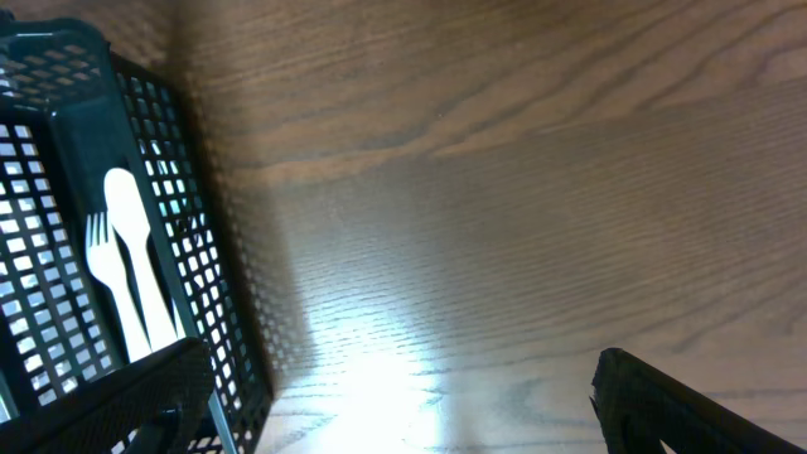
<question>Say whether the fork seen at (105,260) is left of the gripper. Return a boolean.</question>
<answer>true</answer>
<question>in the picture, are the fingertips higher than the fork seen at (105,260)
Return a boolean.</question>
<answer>false</answer>
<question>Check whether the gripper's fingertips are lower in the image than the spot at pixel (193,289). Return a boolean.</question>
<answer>true</answer>
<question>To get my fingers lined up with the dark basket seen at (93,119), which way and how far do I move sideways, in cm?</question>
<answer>22.2 centimetres to the left</answer>
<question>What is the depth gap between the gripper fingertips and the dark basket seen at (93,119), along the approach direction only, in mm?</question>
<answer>about 224 millimetres</answer>
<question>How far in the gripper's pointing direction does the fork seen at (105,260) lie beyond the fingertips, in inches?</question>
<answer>about 7.5 inches</answer>
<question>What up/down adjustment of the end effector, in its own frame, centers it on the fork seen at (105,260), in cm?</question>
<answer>7.8 centimetres down</answer>
